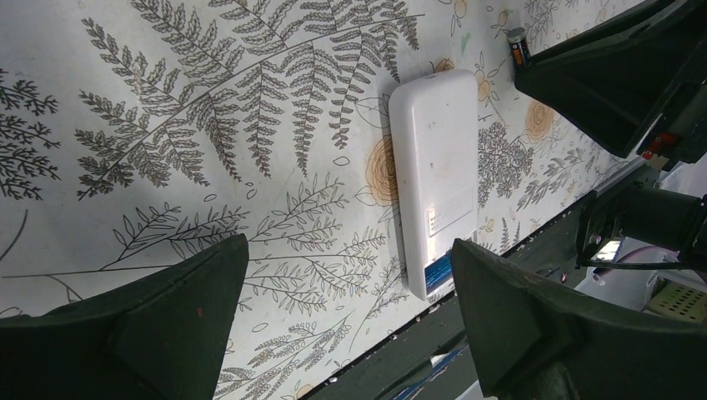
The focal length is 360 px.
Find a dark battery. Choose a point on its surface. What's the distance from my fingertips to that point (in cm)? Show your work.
Where the fingertips would meet: at (349, 249), depth: about 14.9 cm
Dark battery: at (516, 33), depth: about 21.9 cm
Forward = object depth - fingertip depth = 21.9 - 14.9 = 7.0 cm
Right of the fingertips: about 10.2 cm
Down from the fingertips: about -12.4 cm
Distance = sqrt(forward^2 + right^2 + down^2) = sqrt(7.0^2 + 10.2^2 + (-12.4)^2) = 17.5 cm
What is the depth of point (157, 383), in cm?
8.1
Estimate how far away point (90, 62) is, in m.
0.11
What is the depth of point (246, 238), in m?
0.15
